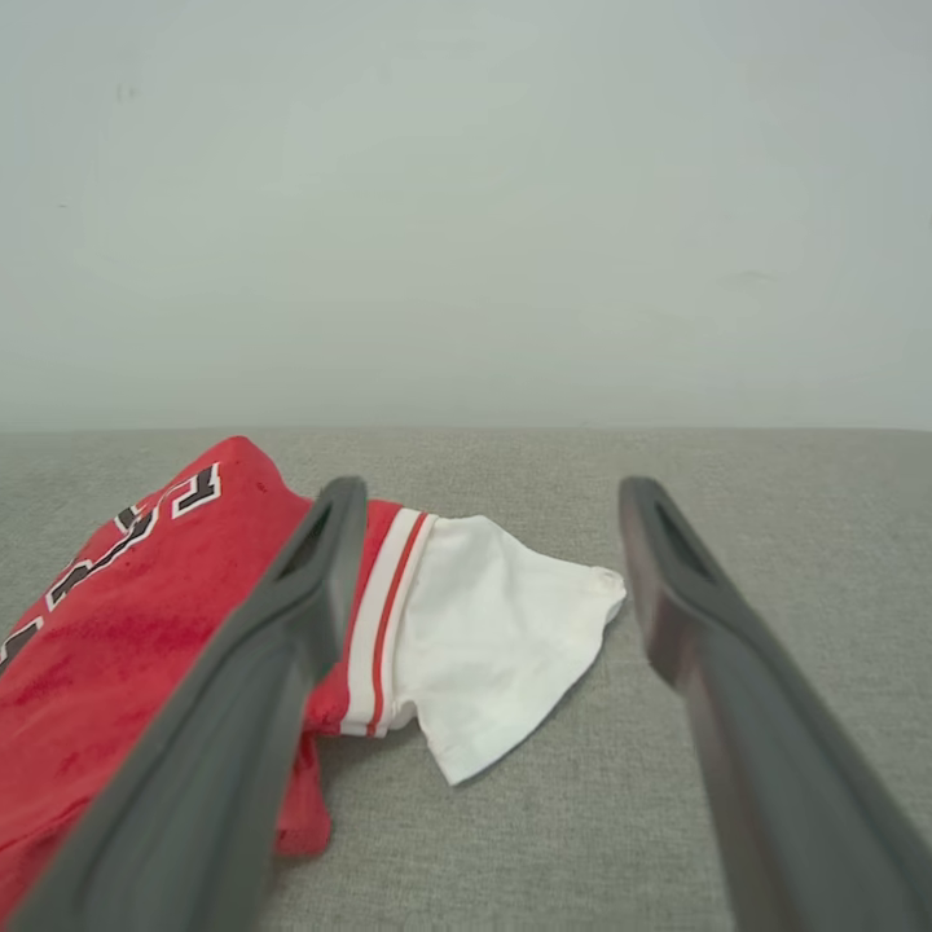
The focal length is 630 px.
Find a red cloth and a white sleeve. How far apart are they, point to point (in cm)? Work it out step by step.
Red cloth: at (105, 642), depth ~ 20.4 cm
White sleeve: at (508, 616), depth ~ 28.2 cm
Gap in the image plane ~ 13.5 cm
Depth gap = 28.2 - 20.4 = 7.8 cm
Distance = sqrt(gap in the image plane**2 + depth gap**2) = sqrt(13.5**2 + 7.8**2) = 15.6 cm
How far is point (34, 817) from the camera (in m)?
0.163
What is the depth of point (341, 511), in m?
0.095
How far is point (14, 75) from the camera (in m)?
0.544
